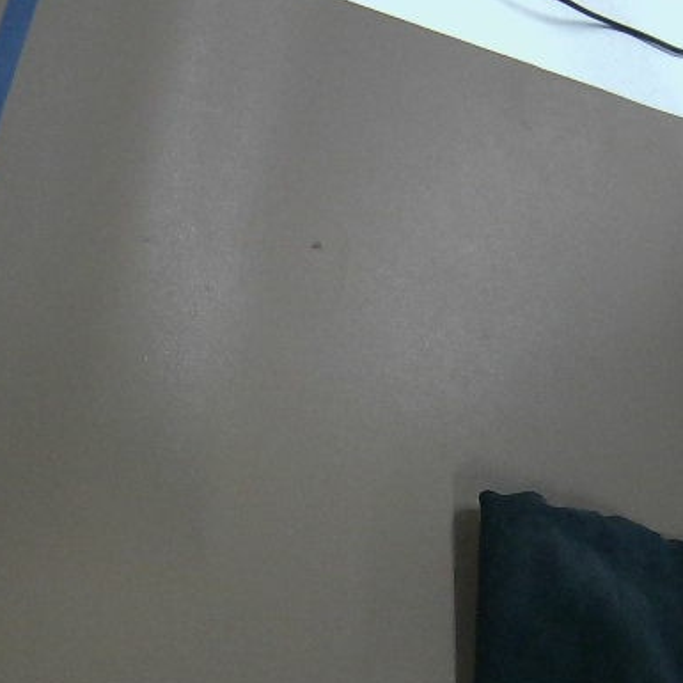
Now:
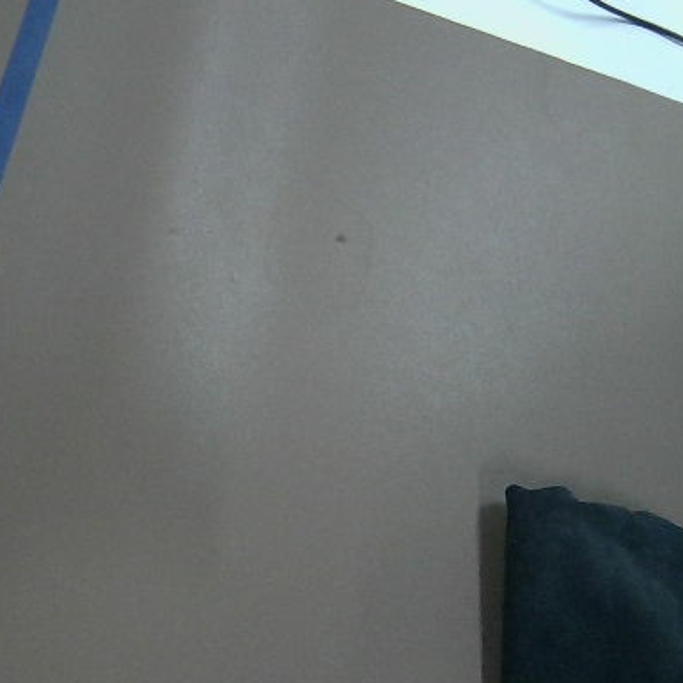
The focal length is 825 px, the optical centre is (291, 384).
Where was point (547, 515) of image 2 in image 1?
[519, 520]
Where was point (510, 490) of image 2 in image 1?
[483, 495]
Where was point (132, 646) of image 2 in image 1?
[105, 653]
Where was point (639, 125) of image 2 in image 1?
[614, 131]
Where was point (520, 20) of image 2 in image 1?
[501, 26]
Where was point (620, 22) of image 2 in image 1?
[600, 27]
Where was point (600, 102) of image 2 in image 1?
[576, 109]
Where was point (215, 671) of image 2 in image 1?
[188, 677]
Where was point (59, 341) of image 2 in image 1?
[34, 350]
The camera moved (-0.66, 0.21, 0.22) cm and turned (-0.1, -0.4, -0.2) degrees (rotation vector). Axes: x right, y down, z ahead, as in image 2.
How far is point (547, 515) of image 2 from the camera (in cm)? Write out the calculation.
Same point in image 1: (519, 520)
Lens distortion: small
Without the rotation = (519, 520) rotated by (0.1, 0.4, 0.2) degrees = (525, 520)
Shift in x = 525 - 547 = -22 px
Pixels from centre = 525 - 291 = 234 px
Depth = (focal length * move right - pixels from centre * move ahead) / shift = (825 * (-0.66) - 234 * 0.22) / (-22) = (-544.5 - 51.48) / (-22) = -595.98 / (-22) = 27.1 cm
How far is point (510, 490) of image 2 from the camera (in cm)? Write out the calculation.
Same point in image 1: (483, 495)
Lens distortion: small
Without the rotation = (483, 495) rotated by (0.1, 0.4, 0.2) degrees = (489, 494)
Shift in x = 489 - 510 = -21 px
Pixels from centre = 489 - 291 = 198 px
Depth = (focal length * move right - pixels from centre * move ahead) / shift = (825 * (-0.66) - 198 * 0.22) / (-21) = (-544.5 - 43.56) / (-21) = -588.06 / (-21) = 28.0 cm
